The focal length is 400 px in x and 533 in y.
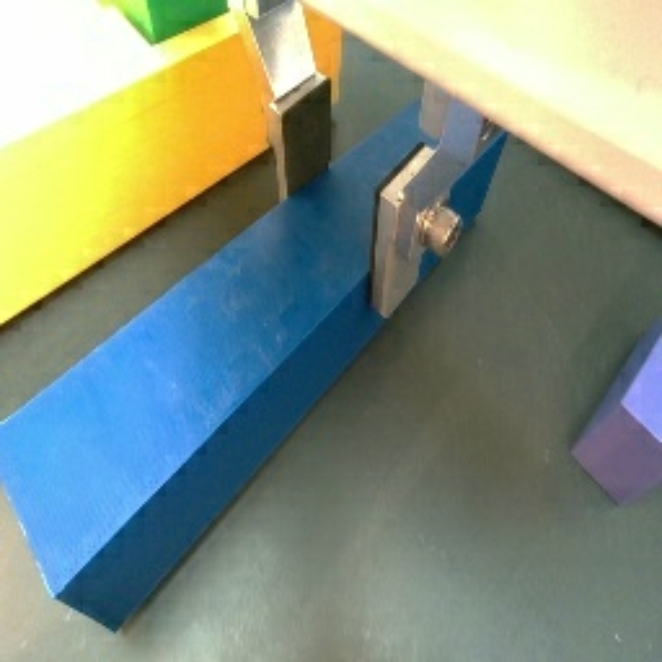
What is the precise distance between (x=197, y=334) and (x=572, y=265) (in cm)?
17.9

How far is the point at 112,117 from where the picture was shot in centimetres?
15.0

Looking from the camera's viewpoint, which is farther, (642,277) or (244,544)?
(642,277)

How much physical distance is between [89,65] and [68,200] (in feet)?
0.129

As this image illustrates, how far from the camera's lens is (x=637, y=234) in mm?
209

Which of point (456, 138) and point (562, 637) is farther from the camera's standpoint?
point (562, 637)

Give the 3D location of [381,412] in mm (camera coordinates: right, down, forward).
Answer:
(22, 23, 154)

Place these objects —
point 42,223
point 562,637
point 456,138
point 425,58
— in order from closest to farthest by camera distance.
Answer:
point 425,58, point 456,138, point 562,637, point 42,223

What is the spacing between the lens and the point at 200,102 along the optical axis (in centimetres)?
17.3

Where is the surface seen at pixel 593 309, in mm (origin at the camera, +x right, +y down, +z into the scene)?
(124, -7, 184)

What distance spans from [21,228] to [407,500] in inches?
6.19

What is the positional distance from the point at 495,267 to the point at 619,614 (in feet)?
0.366

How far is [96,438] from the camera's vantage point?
0.095 m

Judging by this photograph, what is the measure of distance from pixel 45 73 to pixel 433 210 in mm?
147

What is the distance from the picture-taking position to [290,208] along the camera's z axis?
0.458 ft

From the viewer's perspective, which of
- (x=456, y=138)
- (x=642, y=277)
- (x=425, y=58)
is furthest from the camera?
(x=642, y=277)

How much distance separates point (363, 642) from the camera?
119 mm

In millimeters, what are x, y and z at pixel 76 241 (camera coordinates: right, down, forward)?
(-101, -27, 164)

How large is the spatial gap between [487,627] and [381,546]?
36 mm

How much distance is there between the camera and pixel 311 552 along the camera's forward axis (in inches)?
5.11

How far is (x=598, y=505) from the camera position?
0.142m

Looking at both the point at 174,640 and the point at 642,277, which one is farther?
the point at 642,277

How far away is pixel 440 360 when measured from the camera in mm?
166
